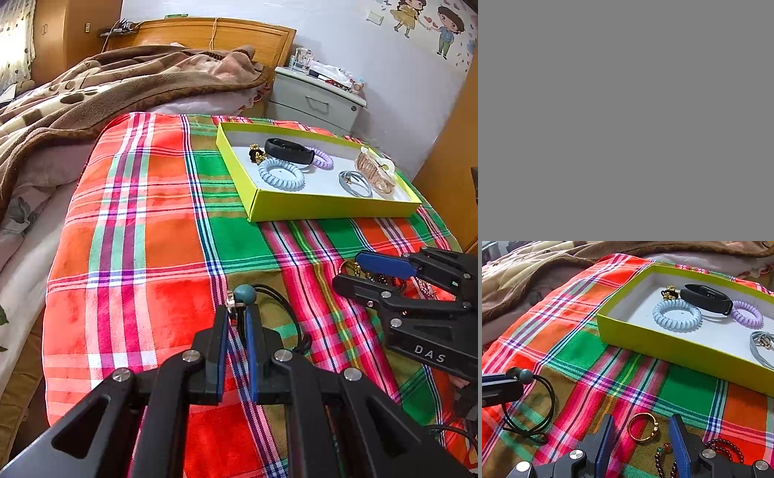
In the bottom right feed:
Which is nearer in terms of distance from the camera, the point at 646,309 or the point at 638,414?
the point at 638,414

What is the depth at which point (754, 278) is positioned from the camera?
60.0 cm

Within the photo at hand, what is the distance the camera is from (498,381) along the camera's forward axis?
112mm

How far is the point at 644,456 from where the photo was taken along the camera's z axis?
10.7 cm

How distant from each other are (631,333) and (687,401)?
7.1cm

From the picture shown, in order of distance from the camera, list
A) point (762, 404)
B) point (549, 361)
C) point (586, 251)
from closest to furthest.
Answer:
point (762, 404), point (549, 361), point (586, 251)

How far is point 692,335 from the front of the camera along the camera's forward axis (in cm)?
17.5

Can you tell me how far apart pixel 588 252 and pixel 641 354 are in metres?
0.439

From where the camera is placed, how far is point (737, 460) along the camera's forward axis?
0.307 feet

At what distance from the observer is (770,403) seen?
118mm

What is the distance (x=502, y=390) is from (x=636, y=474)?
0.375 feet

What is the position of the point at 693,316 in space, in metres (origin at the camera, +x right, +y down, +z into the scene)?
(0.071, -0.048, 0.184)

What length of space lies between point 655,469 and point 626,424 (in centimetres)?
3.8

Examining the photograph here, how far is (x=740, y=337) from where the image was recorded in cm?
17.0

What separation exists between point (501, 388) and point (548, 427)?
48mm

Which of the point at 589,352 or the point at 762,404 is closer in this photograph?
the point at 762,404

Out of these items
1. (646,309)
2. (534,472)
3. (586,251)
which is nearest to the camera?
(534,472)

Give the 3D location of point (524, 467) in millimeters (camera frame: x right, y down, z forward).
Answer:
(-49, 47, 61)

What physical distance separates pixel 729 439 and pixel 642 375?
86 mm

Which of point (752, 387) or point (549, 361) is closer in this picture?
point (752, 387)

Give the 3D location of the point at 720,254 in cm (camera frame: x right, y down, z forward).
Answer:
(29.7, -35.7, 46.9)

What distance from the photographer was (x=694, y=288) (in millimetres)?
216

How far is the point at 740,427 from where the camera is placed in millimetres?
110
